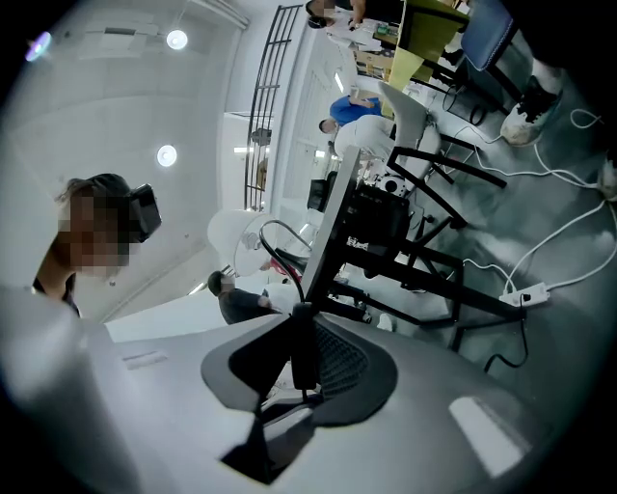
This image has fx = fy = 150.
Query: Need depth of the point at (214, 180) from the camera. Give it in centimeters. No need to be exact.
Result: 414
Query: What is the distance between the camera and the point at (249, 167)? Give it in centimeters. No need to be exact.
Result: 374
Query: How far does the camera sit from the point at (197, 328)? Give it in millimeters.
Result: 1619
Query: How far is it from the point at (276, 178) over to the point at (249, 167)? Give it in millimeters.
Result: 1156
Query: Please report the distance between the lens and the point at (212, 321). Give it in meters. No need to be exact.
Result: 1.78
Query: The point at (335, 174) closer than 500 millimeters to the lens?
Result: no
